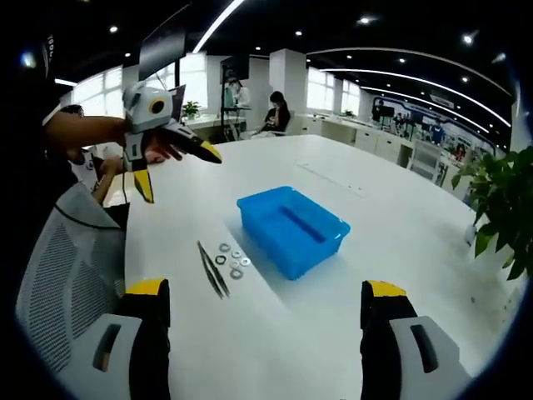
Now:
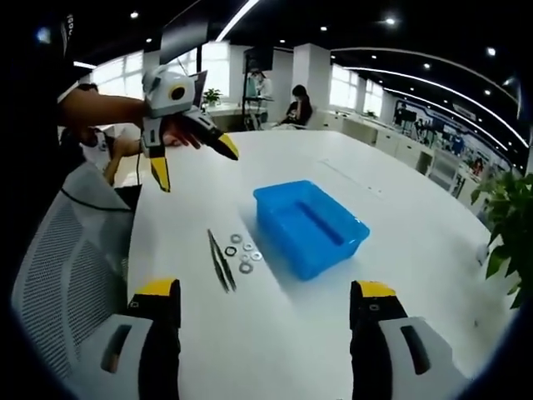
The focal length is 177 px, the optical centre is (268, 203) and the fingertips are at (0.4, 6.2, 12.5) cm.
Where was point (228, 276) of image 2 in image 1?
[221, 283]
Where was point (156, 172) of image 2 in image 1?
[140, 185]
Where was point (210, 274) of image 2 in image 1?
[203, 283]
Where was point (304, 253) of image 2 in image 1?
[290, 255]
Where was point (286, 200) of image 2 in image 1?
[268, 207]
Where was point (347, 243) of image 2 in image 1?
[330, 242]
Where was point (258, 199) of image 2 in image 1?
[242, 208]
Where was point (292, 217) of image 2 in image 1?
[276, 222]
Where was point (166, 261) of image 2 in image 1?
[158, 272]
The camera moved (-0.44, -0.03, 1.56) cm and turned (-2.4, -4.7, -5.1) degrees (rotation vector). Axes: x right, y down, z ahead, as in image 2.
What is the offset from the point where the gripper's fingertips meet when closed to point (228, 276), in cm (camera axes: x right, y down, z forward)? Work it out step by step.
Same point in image 1: (221, 283)
Lens distortion: small
With the camera's turn undone = (221, 283) rotated by (2.4, 4.7, 5.1) degrees = (231, 269)
Parallax in y = 269 − 276 = -7 px, too small to triangulate
Estimated depth ≈ 21.7 cm
Right of the camera ≈ -5.3 cm
Down from the camera ≈ 9.7 cm
Offset = (right, down, depth) − fingertips = (-5.3, 9.7, 21.7) − (0.4, 6.2, 12.5) = (-5.7, 3.5, 9.2) cm
Would the fingertips close on that exact spot? no
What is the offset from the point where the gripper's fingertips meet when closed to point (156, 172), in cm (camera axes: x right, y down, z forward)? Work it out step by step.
Same point in image 1: (140, 185)
Lens distortion: too large to triangulate
Estimated depth ≈ 23.9 cm
Right of the camera ≈ -17.8 cm
Down from the camera ≈ -4.9 cm
Offset = (right, down, depth) − fingertips = (-17.8, -4.9, 23.9) − (0.4, 6.2, 12.5) = (-18.2, -11.1, 11.4) cm
Would the fingertips close on that exact spot? no
